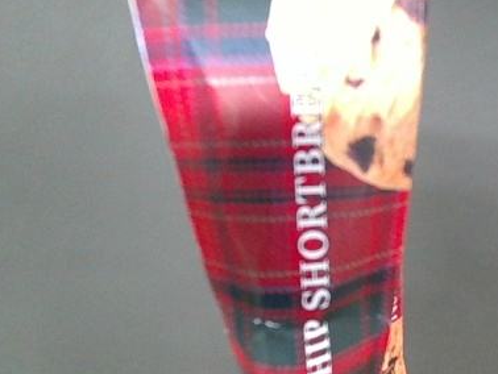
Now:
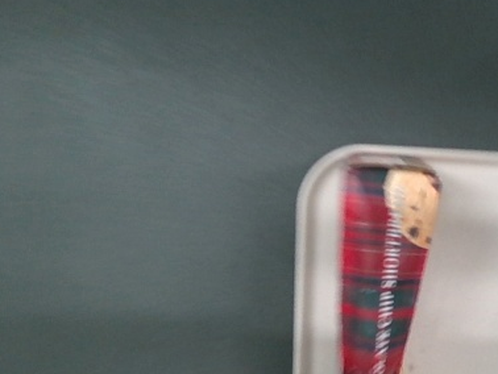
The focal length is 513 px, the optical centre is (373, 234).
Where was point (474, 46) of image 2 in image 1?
out of view
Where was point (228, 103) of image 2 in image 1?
out of view
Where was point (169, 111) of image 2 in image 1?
out of view
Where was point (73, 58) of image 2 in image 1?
out of view
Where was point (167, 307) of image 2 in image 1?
[480, 127]
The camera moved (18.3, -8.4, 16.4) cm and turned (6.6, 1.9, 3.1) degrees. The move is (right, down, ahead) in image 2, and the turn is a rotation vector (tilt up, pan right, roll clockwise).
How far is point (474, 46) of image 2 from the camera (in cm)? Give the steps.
In image 1: out of view, so can't triangulate
Estimated depth ≈ 26.7 cm
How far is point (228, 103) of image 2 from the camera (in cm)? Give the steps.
In image 1: out of view, so can't triangulate
Estimated depth ≈ 26.1 cm
